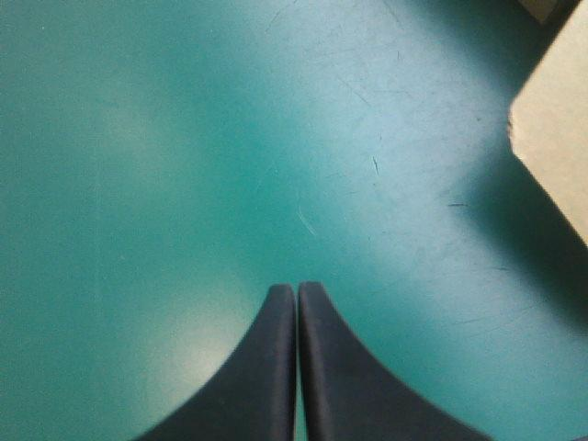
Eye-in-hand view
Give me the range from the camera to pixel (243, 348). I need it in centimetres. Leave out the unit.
8.5
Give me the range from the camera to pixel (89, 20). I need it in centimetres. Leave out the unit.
33.8
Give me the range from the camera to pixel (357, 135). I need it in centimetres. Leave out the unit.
27.9
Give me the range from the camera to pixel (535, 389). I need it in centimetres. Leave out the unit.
23.4
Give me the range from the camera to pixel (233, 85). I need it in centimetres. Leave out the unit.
30.3
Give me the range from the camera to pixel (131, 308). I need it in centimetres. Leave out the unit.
28.6
